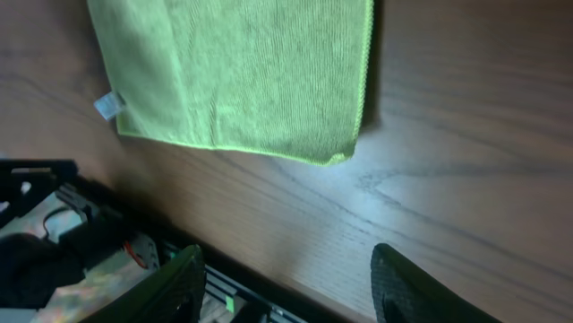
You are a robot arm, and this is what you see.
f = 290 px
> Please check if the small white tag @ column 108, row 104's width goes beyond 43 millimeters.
No.
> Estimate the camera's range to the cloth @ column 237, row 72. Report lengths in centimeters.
Approximately 23.9 centimeters.
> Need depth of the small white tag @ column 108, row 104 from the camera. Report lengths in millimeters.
About 330 millimeters from the camera.
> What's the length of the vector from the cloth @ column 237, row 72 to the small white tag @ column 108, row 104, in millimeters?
Approximately 186 millimeters.
